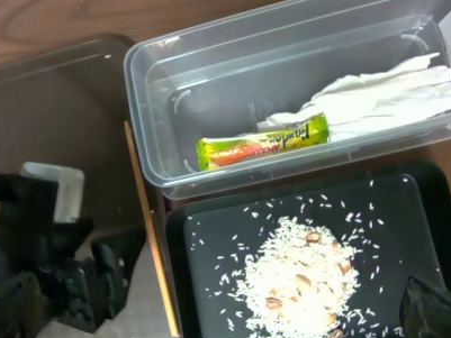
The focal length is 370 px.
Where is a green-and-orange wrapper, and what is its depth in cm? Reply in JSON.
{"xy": [221, 152], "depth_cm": 37.1}
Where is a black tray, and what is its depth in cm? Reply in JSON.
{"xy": [417, 237], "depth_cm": 36.1}
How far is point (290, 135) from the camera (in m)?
0.359
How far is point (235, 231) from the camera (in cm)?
38.6
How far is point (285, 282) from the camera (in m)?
0.370
